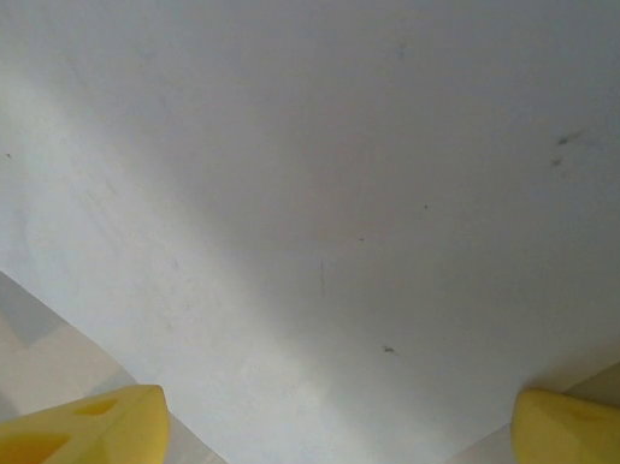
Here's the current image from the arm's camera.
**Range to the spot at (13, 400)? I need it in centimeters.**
36.5

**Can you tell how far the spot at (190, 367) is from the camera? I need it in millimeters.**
162

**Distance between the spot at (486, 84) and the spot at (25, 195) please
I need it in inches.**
6.3

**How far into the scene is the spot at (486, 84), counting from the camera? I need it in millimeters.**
65

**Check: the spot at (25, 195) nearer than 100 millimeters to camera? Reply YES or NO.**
NO

